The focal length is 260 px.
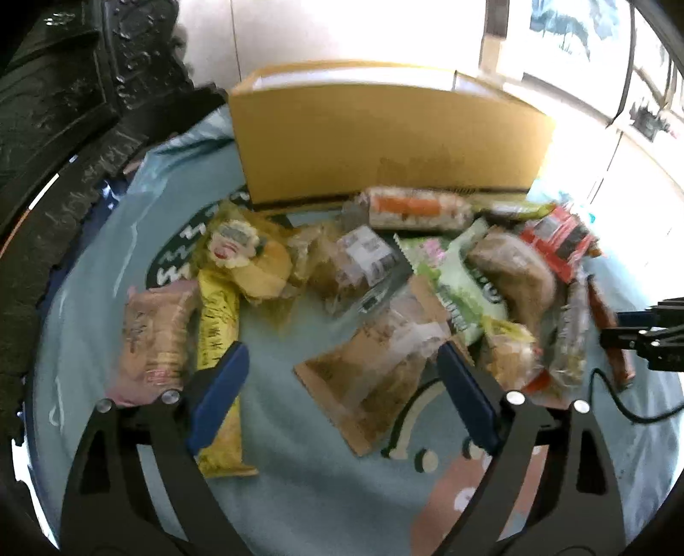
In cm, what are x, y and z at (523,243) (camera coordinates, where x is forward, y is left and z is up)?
(16.3, -13.7, 2.1)

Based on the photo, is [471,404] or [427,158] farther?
[427,158]

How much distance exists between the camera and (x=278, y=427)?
12.8cm

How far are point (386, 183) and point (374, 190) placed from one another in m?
0.05

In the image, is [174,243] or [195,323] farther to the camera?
[174,243]

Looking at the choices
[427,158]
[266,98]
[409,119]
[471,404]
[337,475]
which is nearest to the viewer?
[471,404]

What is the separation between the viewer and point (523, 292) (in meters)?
0.15

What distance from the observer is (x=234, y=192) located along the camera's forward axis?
266 mm

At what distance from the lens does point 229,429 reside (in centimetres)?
11.0

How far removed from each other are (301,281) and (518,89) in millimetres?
673

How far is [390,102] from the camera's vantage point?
0.546 ft

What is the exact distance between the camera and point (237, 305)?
16.6 cm

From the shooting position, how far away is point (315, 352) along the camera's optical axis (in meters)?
0.16

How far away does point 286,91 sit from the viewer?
15.0 cm

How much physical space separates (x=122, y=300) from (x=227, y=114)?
28.9cm

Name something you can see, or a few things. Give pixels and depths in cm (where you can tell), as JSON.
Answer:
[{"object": "pink packet", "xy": [154, 337], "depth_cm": 13.1}, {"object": "brown paper-and-film packet", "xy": [377, 364]}, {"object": "yellow stick pack", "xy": [218, 342], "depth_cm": 13.9}, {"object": "yellow cardboard box", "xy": [385, 137], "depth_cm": 19.1}]

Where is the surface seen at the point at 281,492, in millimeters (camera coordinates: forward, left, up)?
(103, 33, -120)
